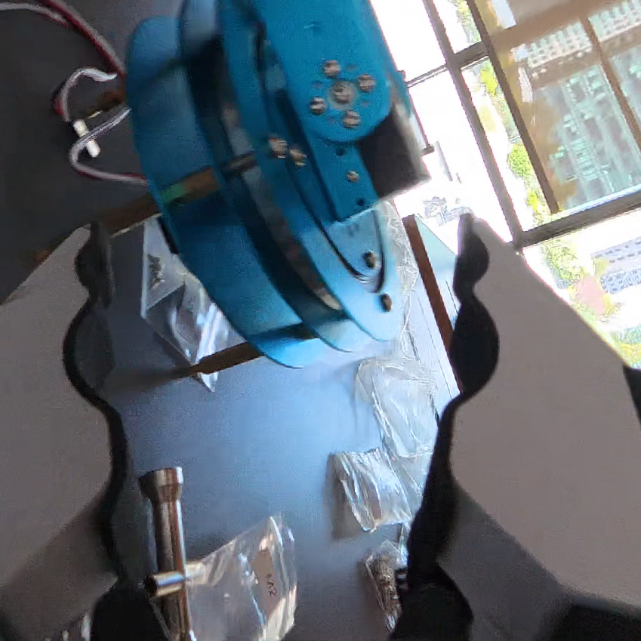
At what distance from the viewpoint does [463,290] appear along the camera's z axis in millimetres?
127

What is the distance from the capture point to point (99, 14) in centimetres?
23.3

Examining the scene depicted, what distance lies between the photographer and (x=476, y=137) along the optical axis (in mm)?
3686

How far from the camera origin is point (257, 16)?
0.16 meters

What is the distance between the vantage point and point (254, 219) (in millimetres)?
139

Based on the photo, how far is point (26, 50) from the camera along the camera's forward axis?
18.4cm
